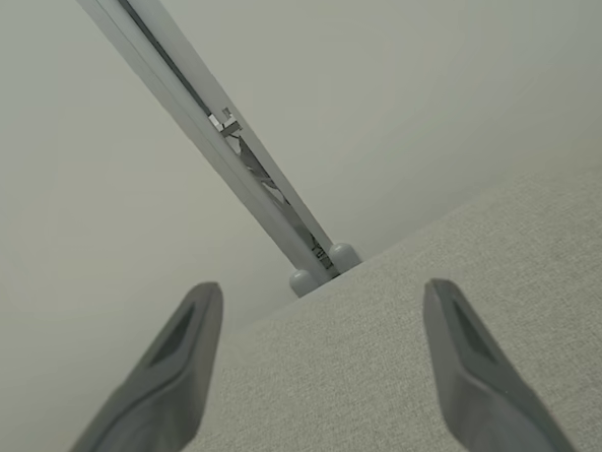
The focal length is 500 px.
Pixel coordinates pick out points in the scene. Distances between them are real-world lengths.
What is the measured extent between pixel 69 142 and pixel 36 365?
0.396 metres

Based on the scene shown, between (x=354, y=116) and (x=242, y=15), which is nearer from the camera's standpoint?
(x=242, y=15)

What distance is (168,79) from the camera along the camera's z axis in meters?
0.651

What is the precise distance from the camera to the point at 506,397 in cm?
7.4

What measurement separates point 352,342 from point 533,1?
0.510 metres

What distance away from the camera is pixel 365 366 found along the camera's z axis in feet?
1.123

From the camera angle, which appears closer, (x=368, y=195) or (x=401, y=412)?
(x=401, y=412)

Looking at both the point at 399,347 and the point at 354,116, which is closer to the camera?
the point at 399,347

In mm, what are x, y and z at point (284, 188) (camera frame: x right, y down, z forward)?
(-24, -54, 729)

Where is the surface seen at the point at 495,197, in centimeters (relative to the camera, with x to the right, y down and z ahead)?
(16.9, -2.4, 43.0)

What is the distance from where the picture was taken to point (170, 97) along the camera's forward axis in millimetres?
659

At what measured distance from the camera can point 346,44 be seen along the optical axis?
0.642 metres

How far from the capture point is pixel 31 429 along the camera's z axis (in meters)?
0.888

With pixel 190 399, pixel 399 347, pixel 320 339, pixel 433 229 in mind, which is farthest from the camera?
pixel 433 229

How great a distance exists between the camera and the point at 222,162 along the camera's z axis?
0.701 metres

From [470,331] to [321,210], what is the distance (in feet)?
2.177

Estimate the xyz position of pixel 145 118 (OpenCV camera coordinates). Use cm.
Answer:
(-20.3, -13.9, 66.6)

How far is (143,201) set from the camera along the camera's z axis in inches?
28.15

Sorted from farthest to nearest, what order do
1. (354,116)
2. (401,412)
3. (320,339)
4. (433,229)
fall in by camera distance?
(354,116)
(433,229)
(320,339)
(401,412)

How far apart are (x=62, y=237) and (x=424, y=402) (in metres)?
0.615

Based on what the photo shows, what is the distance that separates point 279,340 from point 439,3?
1.501ft

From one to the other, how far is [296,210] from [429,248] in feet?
1.135

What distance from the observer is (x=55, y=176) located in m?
0.691
